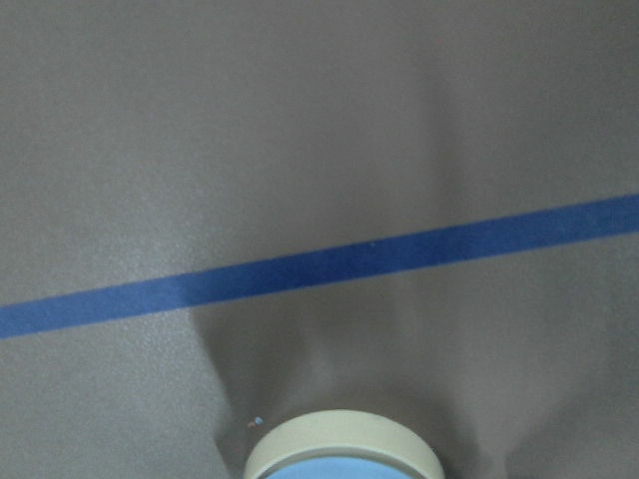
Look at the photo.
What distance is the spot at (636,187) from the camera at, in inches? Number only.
4.8

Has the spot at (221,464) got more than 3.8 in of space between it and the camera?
yes

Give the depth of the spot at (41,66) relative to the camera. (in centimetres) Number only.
11.8

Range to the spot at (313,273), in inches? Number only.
5.4

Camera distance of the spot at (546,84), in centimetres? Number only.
11.4

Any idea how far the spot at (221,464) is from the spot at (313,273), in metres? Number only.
0.085

